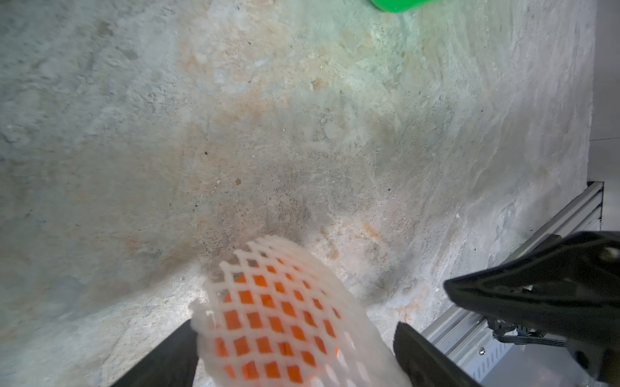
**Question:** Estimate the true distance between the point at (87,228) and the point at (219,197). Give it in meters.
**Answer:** Around 0.064 m

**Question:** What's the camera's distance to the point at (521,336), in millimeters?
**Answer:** Around 320 mm

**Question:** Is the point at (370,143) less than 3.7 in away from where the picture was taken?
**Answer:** No

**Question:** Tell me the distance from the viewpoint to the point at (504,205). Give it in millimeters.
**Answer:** Around 287 mm

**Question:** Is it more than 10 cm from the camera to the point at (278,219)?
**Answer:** Yes

